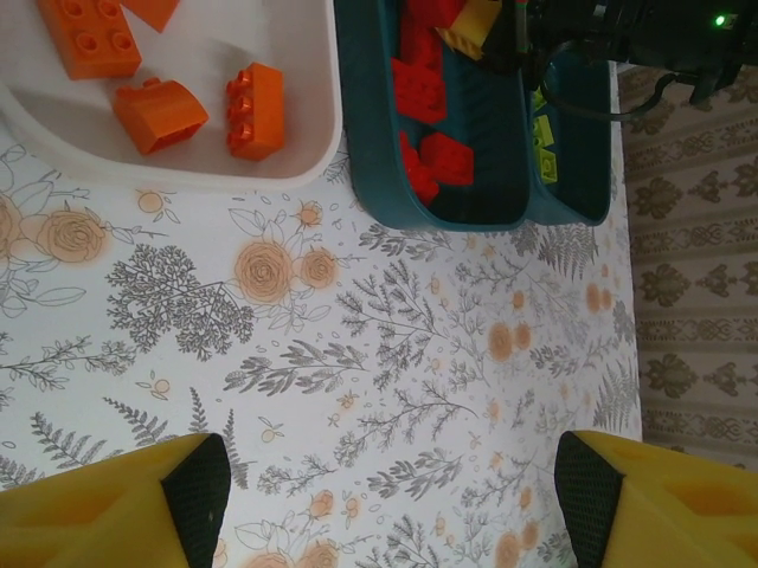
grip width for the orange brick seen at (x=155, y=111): 4.1 centimetres.
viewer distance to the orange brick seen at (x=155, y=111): 23.3 centimetres.
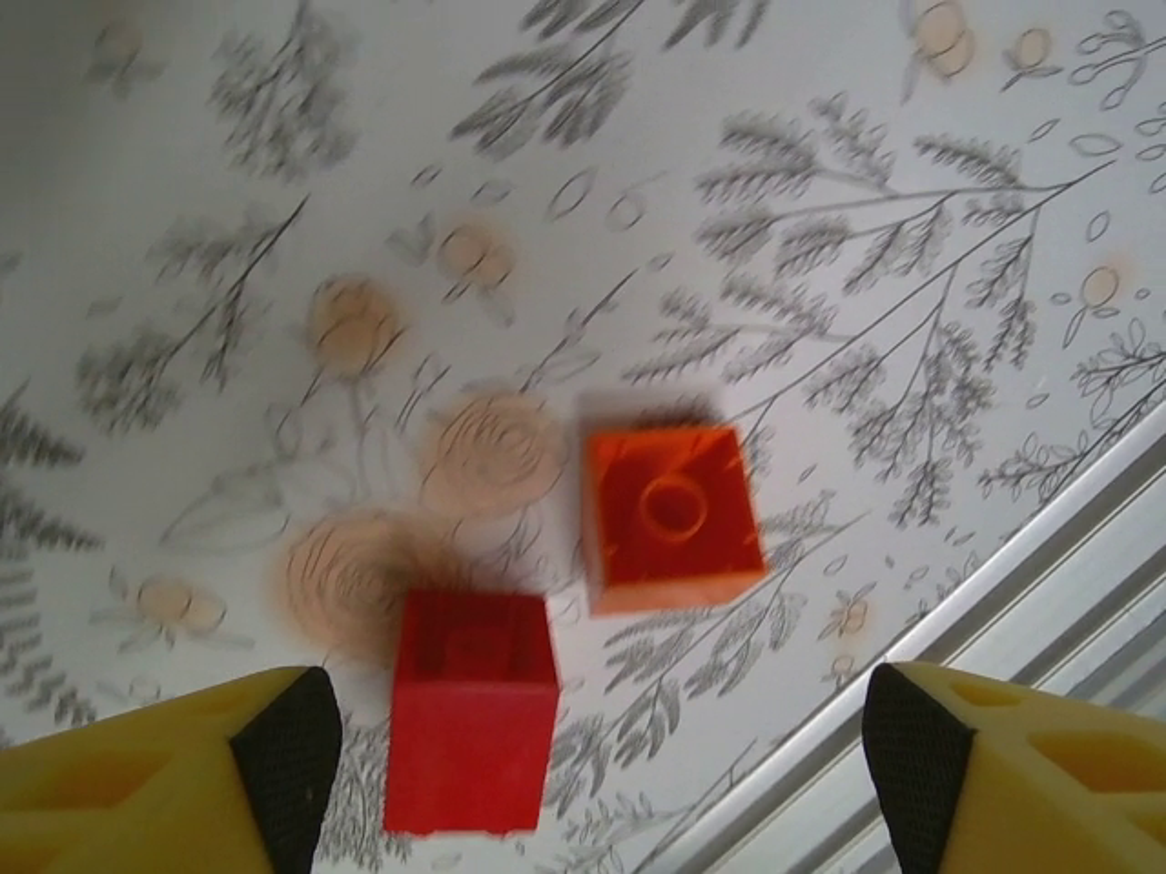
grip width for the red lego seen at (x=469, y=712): 3.1 centimetres.
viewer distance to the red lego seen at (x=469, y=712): 13.3 centimetres.
